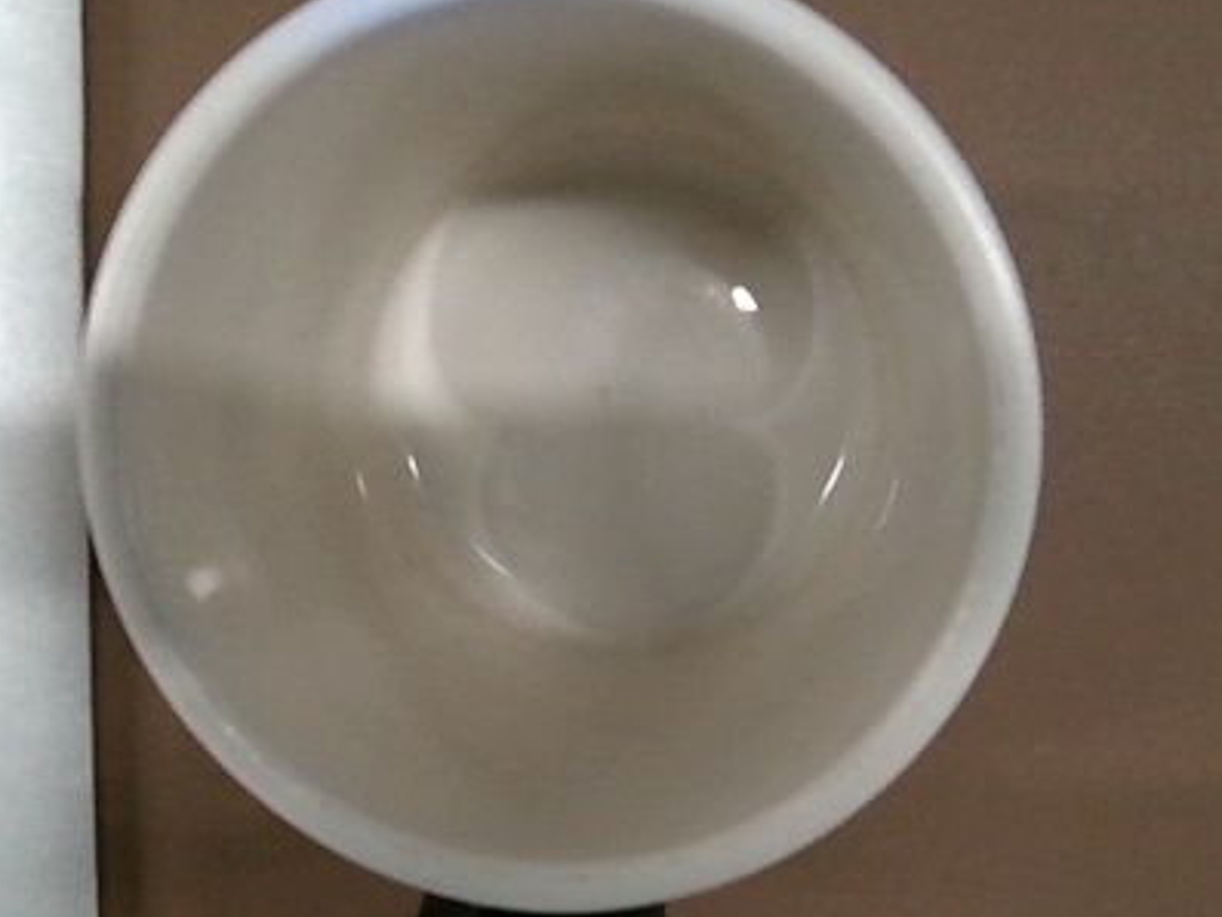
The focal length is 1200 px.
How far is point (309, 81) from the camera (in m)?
0.125
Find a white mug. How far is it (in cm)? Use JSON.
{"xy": [564, 380], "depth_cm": 19.7}
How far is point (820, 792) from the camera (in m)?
0.132
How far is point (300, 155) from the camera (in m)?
0.136
